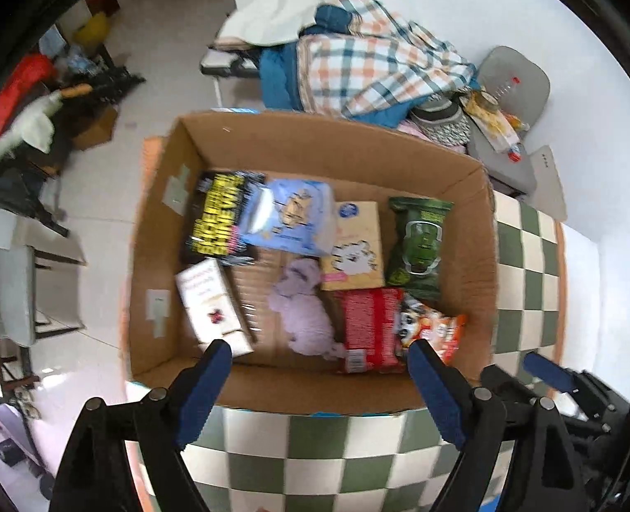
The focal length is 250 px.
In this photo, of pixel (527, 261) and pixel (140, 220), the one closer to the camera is pixel (140, 220).
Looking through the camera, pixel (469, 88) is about 636 mm away.
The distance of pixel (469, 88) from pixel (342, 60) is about 473 mm.
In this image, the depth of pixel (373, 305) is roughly 256 mm.
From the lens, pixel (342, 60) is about 583 mm away.
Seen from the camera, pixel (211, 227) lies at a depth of 257 mm.
